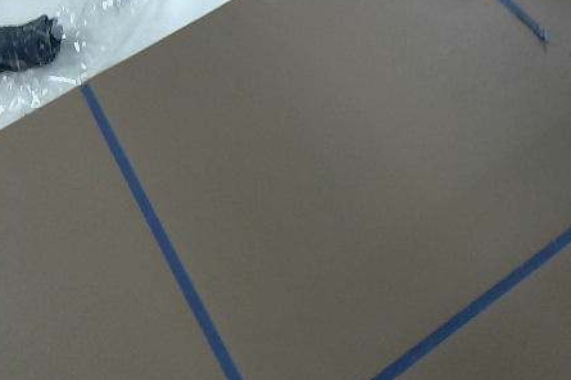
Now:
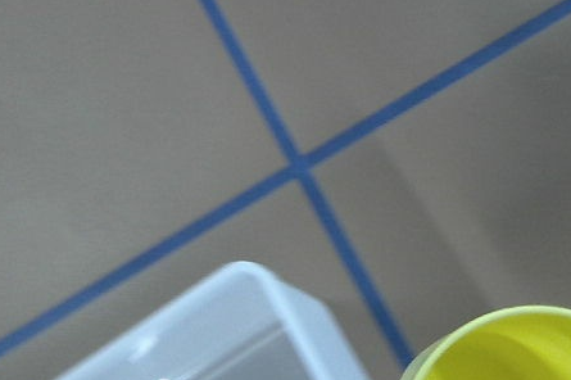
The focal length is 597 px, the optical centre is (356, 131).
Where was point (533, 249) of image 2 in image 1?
out of view
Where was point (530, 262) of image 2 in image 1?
out of view
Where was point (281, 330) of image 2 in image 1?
out of view
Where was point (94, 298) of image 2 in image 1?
out of view
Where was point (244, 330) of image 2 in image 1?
out of view
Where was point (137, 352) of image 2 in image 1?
out of view
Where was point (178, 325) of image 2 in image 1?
out of view
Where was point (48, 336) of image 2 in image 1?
out of view
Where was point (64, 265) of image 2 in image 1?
out of view
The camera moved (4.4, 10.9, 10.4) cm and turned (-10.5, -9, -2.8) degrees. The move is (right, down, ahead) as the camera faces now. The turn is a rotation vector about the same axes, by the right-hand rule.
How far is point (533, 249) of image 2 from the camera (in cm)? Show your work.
Match in image 1: out of view, so can't triangulate
Depth ≈ 32.2 cm
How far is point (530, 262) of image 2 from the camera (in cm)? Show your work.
Match in image 1: out of view, so can't triangulate
Depth ≈ 32.0 cm
